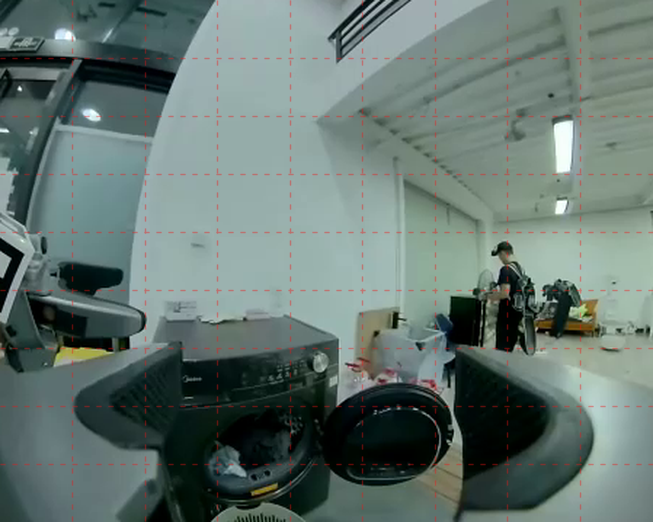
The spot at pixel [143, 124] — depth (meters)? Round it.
Maybe 1.1 m.

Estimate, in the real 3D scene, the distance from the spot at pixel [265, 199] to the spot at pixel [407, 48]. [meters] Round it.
Around 1.3 m.

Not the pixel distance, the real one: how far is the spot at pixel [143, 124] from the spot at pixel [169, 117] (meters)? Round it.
0.5 m or so.

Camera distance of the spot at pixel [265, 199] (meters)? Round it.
Maybe 1.4 m.

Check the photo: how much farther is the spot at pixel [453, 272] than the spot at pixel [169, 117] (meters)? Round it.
Roughly 2.5 m.

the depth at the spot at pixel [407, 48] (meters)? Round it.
I'd say 0.9 m.

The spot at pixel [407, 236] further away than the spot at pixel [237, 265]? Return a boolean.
True

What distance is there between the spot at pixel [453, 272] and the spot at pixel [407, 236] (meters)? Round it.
The distance is about 1.5 m.

